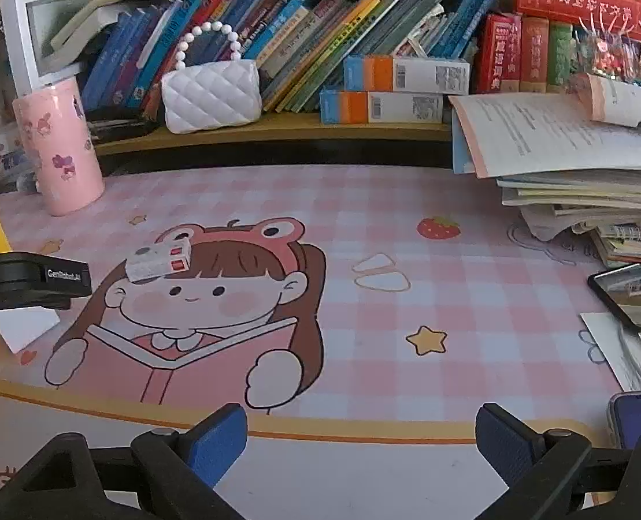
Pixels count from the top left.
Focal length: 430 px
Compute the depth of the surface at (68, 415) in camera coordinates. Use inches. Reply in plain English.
The depth is 9.0 inches.

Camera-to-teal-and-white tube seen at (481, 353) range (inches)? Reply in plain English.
The camera can't see the teal-and-white tube from here.

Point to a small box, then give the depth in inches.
(161, 262), 13.3 inches

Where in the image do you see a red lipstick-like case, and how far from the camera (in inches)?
I can't find the red lipstick-like case in this picture.

